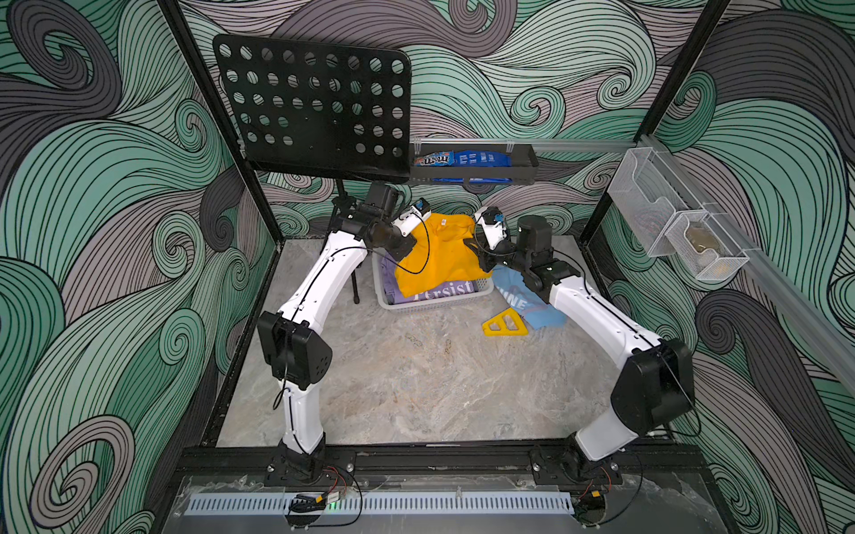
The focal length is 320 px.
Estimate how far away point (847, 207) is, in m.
0.51
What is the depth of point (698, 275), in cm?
67.0
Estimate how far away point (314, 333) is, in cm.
49.3
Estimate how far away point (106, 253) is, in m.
0.58
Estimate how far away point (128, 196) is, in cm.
62.9
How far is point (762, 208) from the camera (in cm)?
63.9
